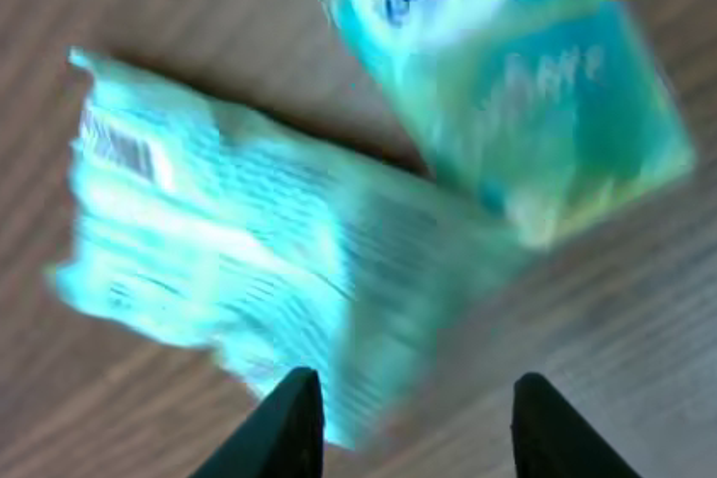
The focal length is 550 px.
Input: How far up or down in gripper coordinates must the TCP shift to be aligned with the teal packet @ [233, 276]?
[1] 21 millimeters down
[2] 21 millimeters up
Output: 1
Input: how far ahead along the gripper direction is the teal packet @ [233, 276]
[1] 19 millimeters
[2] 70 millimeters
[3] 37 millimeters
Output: 2
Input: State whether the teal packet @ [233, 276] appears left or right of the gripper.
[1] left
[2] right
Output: 1
